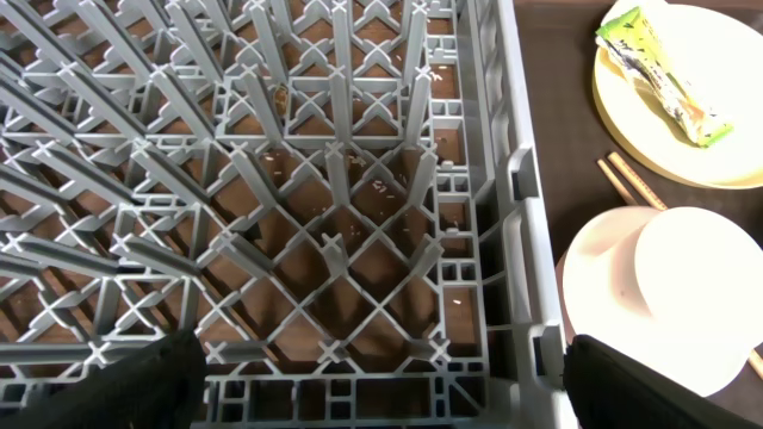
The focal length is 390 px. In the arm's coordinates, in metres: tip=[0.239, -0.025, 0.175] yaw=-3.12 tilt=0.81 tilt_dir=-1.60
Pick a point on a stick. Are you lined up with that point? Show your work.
Stick: pixel (615, 159)
Going straight down, the gripper lands at: (367, 354)
Error right in the picture ≈ 0.198 m
Error up in the picture ≈ 0.153 m
Picture right, in the arm's axes = (cos(yaw), sin(yaw)) = (cos(-3.12), sin(-3.12)) = (-1.000, -0.022)
Picture up, in the arm's axes = (-sin(yaw), cos(yaw)) = (0.022, -1.000)
Move = error right × picture right + error up × picture up = 0.198 × (-1.000, -0.022) + 0.153 × (0.022, -1.000) = (-0.195, -0.157) m
Goal = tip + move = (0.239, -0.025) + (-0.195, -0.157) = (0.044, -0.182) m
Distance to move = √((-0.195)² + (-0.157)²) = 0.250 m
Lined up (within 0.02 m)? 0.250 ≥ 0.02, so no
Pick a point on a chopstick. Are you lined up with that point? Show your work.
Chopstick: pixel (637, 182)
Going straight down, the gripper lands at: (367, 354)
Error right in the picture ≈ 0.212 m
Error up in the picture ≈ 0.132 m
Picture right, in the arm's axes = (cos(yaw), sin(yaw)) = (cos(-3.12), sin(-3.12)) = (-1.000, -0.022)
Picture up, in the arm's axes = (-sin(yaw), cos(yaw)) = (0.022, -1.000)
Move = error right × picture right + error up × picture up = 0.212 × (-1.000, -0.022) + 0.132 × (0.022, -1.000) = (-0.209, -0.137) m
Goal = tip + move = (0.239, -0.025) + (-0.209, -0.137) = (0.030, -0.162) m
Distance to move = √((-0.209)² + (-0.137)²) = 0.250 m
Lined up (within 0.02 m)? 0.250 ≥ 0.02, so no
